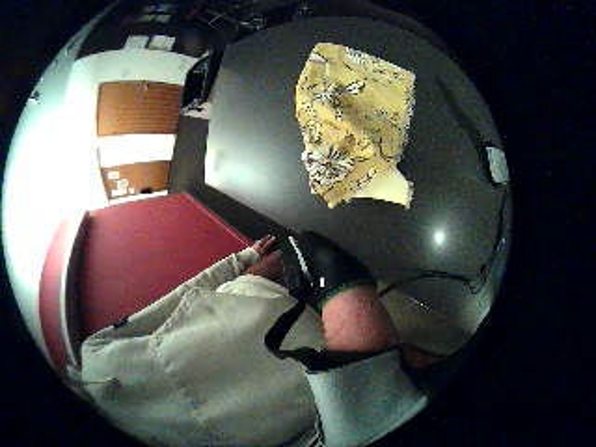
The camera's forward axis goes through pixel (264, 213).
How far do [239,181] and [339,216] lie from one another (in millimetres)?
334

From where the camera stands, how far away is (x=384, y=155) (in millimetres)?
172

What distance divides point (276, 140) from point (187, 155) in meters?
3.170

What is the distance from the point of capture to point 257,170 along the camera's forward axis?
418mm

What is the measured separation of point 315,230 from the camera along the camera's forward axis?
1.103 ft

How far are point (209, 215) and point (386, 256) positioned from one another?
232.2 centimetres

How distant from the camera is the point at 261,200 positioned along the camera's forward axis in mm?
432

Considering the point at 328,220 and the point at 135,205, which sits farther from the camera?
the point at 135,205

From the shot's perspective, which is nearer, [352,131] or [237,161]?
[352,131]

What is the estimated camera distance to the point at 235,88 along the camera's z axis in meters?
0.417

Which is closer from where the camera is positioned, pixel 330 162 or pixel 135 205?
pixel 330 162

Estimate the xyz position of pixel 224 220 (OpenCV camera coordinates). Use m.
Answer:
(-0.611, 0.104, 2.161)

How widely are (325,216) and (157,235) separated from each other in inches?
76.20

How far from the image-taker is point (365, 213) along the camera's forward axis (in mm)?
254

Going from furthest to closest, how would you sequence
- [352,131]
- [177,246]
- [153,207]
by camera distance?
1. [153,207]
2. [177,246]
3. [352,131]

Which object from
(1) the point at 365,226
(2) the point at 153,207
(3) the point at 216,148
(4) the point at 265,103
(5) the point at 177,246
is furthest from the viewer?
(2) the point at 153,207

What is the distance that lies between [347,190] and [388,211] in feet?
0.328

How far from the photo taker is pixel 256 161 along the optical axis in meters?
0.417

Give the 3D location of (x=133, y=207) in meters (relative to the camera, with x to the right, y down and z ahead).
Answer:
(-2.240, -0.106, 1.908)

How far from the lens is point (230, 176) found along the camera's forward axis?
1.670 ft

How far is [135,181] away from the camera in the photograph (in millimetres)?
3090

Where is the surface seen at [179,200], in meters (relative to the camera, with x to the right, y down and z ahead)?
(-1.635, -0.265, 2.532)

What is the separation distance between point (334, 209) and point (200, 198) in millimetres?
2699
